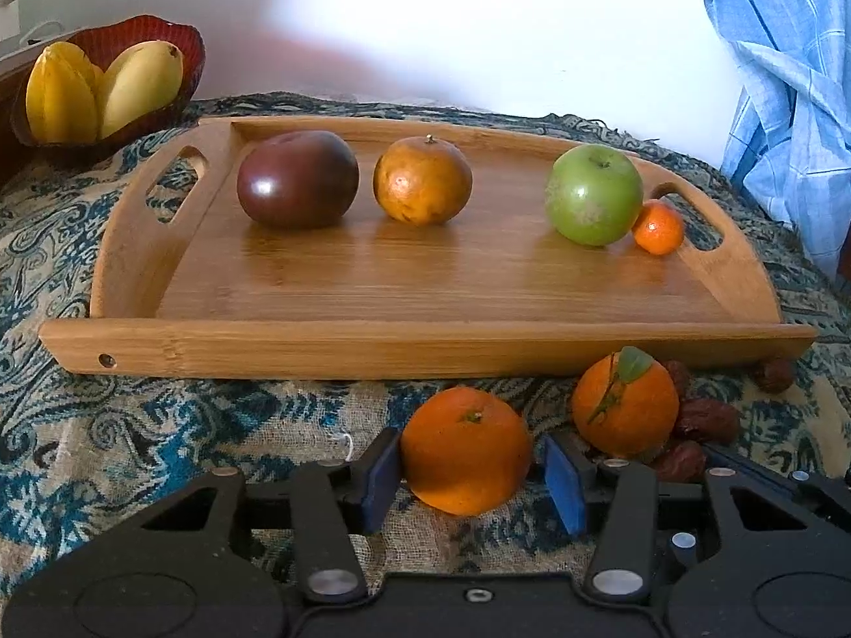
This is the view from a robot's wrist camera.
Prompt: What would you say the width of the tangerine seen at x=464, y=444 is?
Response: Roughly 1.5 inches

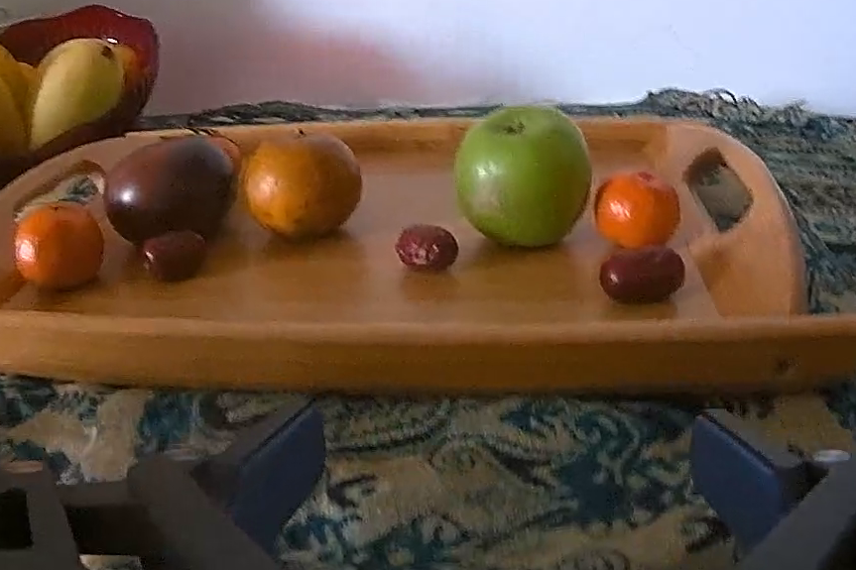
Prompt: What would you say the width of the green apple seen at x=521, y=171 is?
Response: Roughly 2.2 inches

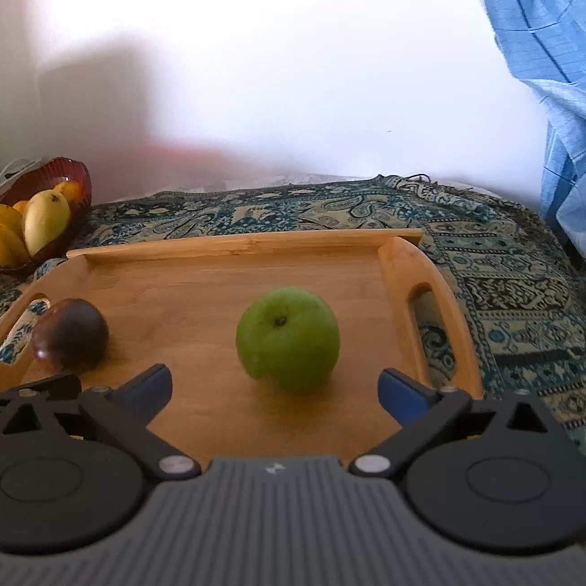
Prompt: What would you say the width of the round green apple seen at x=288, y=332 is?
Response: Roughly 2.2 inches

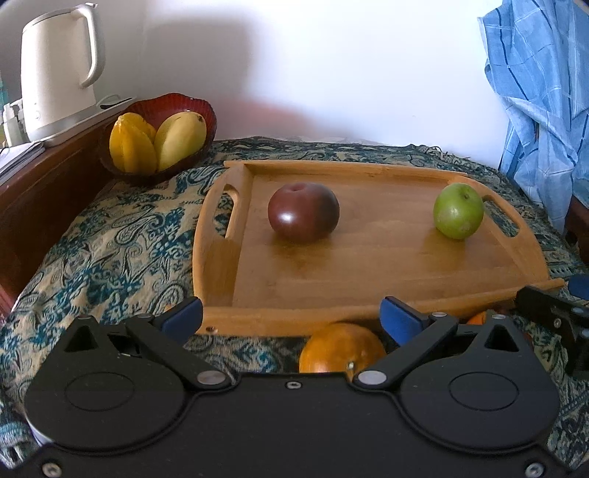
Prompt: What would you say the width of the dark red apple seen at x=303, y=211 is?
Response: Roughly 2.6 inches

